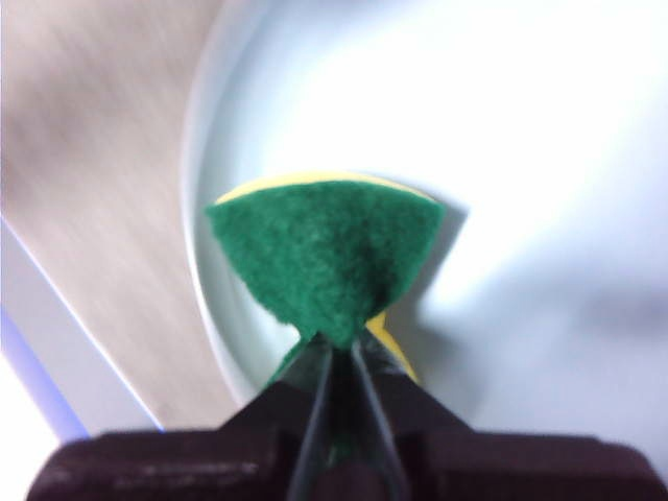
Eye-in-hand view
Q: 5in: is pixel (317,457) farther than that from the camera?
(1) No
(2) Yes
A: (1)
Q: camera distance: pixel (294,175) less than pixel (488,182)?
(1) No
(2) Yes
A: (2)
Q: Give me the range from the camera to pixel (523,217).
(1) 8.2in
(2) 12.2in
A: (1)
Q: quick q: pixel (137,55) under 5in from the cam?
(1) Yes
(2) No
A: (2)
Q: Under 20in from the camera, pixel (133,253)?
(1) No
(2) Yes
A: (2)
